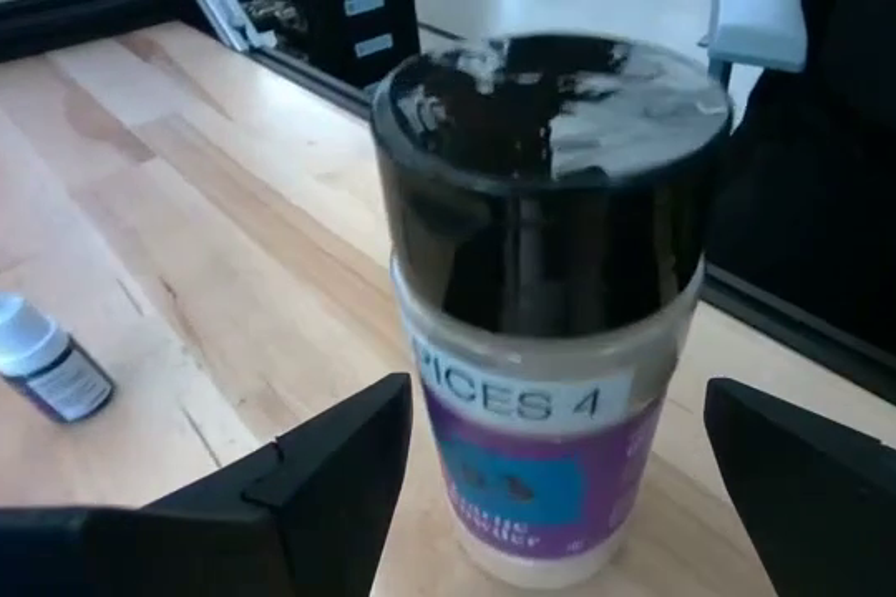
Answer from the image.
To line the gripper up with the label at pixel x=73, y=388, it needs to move five inches left.
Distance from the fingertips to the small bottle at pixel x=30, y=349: six inches.
